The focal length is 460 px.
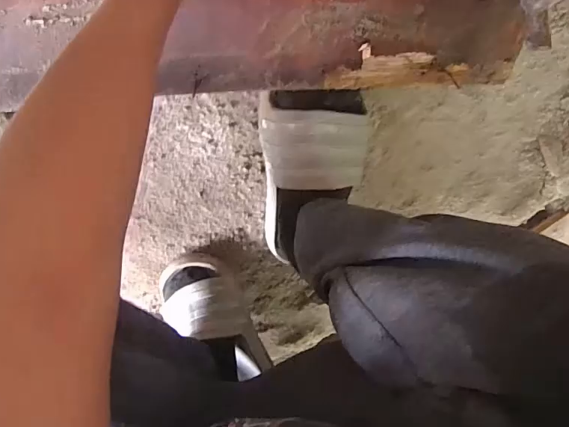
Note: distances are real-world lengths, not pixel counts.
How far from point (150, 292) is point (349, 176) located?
1.168ft

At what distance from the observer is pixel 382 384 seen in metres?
0.25

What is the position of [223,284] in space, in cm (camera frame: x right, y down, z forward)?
(-8.6, 9.8, 62.6)

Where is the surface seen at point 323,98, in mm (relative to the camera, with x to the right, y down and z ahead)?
(38, -117, 458)

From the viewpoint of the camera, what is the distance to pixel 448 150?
22.90 inches

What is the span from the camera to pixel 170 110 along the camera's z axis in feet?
1.63

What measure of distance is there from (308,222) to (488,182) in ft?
1.02

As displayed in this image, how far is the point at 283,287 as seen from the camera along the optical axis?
2.276 feet

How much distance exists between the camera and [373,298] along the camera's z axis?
0.929ft

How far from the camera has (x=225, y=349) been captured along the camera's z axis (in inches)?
24.62

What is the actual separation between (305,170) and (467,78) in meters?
0.21

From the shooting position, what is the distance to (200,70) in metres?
0.41

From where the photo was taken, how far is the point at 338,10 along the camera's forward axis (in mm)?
386

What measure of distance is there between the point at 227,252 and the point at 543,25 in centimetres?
47.6

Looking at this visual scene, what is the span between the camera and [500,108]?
545mm

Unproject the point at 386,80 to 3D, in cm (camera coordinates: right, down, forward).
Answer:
(10.6, -14.0, 46.1)
